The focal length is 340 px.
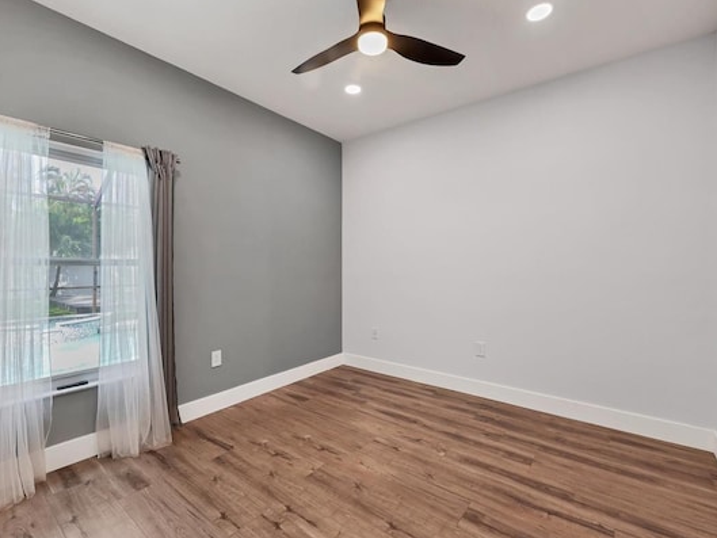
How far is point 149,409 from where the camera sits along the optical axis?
7.67ft

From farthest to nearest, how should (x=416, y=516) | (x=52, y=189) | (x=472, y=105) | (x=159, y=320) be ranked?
(x=472, y=105) → (x=159, y=320) → (x=52, y=189) → (x=416, y=516)

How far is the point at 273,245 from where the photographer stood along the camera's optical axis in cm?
344

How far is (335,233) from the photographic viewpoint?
13.7 feet

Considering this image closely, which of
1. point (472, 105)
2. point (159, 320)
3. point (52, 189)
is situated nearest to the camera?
point (52, 189)

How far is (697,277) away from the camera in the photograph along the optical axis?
2304 millimetres

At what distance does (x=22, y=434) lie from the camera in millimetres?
1877

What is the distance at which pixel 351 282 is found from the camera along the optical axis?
419 cm

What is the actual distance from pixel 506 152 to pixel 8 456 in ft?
13.0

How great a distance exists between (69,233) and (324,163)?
2.54 m

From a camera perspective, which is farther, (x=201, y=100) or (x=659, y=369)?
(x=201, y=100)

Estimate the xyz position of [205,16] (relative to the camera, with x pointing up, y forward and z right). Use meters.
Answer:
(1.54, 2.15, -0.94)

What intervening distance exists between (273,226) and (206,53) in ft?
4.85

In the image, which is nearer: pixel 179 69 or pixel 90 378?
pixel 90 378

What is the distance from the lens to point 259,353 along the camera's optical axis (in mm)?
3275

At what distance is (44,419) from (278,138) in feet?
9.26

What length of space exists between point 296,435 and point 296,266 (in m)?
1.74

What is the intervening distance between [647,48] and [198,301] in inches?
150

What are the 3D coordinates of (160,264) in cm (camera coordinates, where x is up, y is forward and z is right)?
(3, 251, -143)

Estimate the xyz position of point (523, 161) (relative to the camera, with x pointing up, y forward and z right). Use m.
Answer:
(0.92, 2.98, 1.43)

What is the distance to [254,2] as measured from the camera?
203 cm

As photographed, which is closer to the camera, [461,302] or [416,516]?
[416,516]

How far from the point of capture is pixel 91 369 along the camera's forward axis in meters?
2.30
